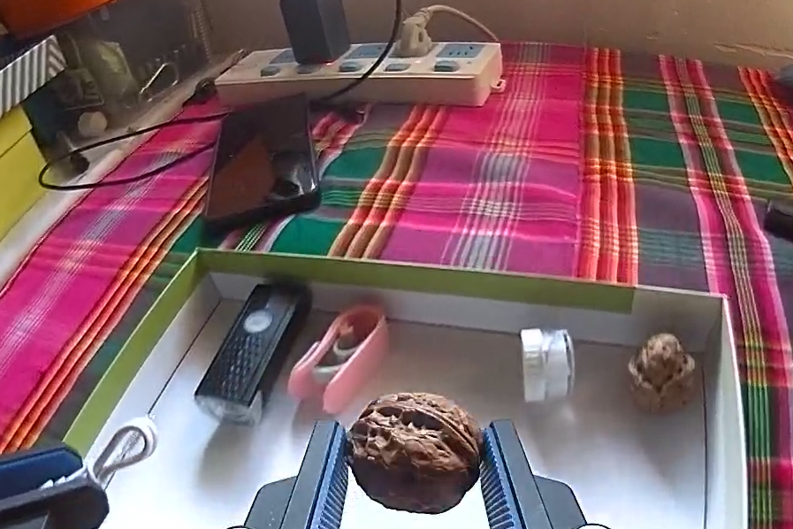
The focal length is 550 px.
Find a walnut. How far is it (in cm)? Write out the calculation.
Pixel: (414, 463)
Opposite edges: (348, 453), (480, 453)
Size in the image = 480 - 348 = 132 px
True size ~ 2.7 cm
Depth = focal length * true size / size in the image = 550 * 2.7 / 132 = 11.2 cm
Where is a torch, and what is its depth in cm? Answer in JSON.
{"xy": [253, 352], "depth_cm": 21.6}
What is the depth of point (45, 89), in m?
0.49
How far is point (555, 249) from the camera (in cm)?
26.5
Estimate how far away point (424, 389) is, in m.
0.22
